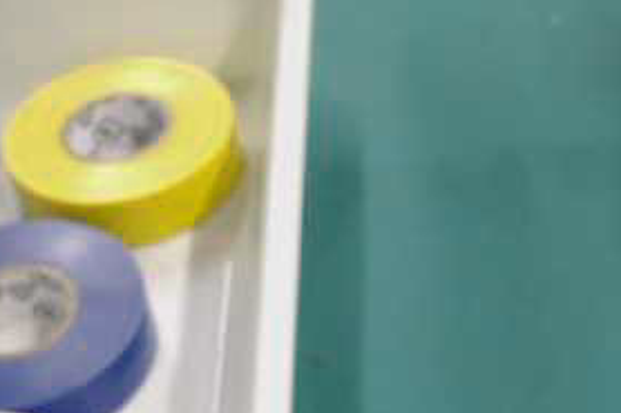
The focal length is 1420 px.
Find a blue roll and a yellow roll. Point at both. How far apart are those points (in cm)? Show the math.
Blue roll: pixel (27, 320), depth ≈ 42.3 cm
Yellow roll: pixel (121, 148), depth ≈ 44.5 cm
Difference in the image plane ≈ 6.0 cm
Depth difference = 44.5 - 42.3 = 2.2 cm
Total distance = √(difference in the image plane² + depth difference²) = √(6.0² + 2.2²) = 6.4 cm
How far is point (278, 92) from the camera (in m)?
0.421
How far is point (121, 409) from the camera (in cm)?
39.7
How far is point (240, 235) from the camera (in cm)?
43.9
